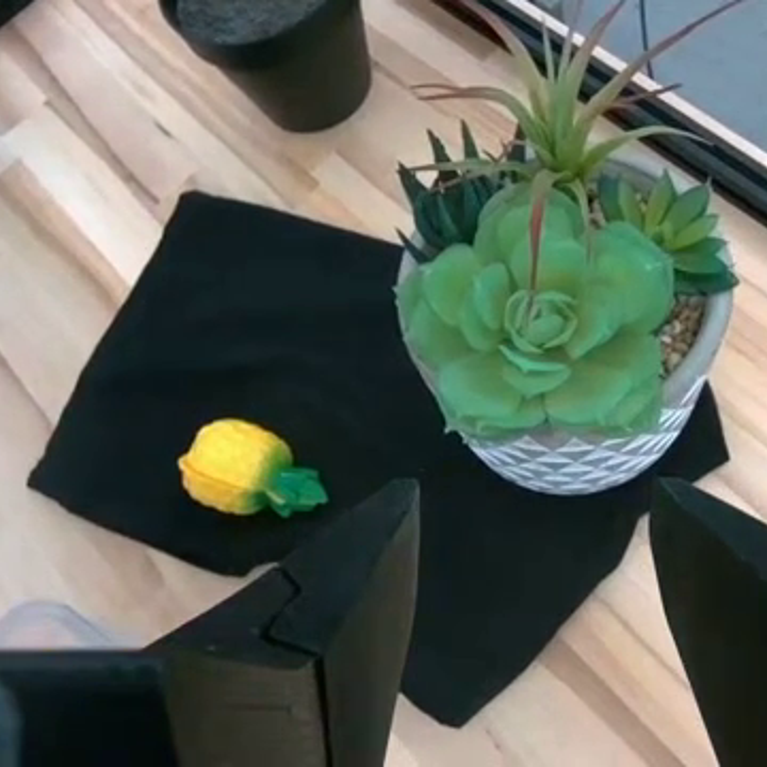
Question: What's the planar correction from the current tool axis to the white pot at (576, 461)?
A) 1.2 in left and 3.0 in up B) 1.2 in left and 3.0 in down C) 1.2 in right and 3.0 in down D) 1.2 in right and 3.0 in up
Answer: C) 1.2 in right and 3.0 in down

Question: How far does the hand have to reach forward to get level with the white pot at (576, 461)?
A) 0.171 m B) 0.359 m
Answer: A) 0.171 m

